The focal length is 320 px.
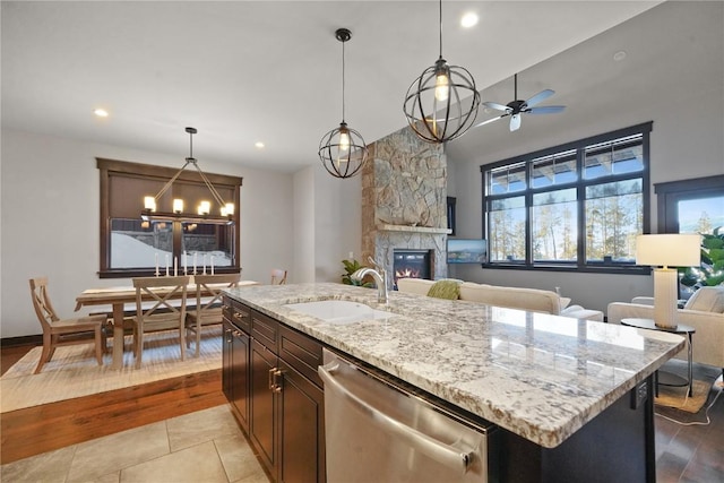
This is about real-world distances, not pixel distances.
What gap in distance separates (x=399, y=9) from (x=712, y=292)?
3.86m

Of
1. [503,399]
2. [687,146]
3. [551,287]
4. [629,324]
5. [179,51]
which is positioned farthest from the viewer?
[551,287]

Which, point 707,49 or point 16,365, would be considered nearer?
point 16,365

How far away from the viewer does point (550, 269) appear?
251 inches

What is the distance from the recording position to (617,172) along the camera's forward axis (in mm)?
5664

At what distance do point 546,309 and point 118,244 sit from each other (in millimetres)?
5588

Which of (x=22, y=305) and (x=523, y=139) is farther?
(x=523, y=139)

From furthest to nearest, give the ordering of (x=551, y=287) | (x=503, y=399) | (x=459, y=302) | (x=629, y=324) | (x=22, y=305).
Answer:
(x=551, y=287), (x=22, y=305), (x=629, y=324), (x=459, y=302), (x=503, y=399)

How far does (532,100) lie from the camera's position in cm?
390

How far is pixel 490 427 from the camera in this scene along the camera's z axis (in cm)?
65

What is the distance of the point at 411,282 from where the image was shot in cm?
396

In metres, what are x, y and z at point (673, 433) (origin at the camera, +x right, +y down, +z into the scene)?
(2.11, 1.30, 2.16)

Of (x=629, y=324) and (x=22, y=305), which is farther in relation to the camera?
(x=22, y=305)

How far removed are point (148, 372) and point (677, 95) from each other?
7937 mm

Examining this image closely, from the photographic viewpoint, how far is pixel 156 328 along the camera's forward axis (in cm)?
346

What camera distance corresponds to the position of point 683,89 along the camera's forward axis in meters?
4.72

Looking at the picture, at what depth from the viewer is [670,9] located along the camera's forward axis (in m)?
3.78

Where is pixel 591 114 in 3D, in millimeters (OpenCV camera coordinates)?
(4136, -2287, 5746)

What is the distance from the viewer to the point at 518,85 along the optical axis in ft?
17.3

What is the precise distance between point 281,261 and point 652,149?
657cm

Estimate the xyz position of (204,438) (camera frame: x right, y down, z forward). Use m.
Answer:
(-1.05, 1.31, 2.12)

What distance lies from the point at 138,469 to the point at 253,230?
4290 millimetres

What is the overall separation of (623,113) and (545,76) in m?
1.66
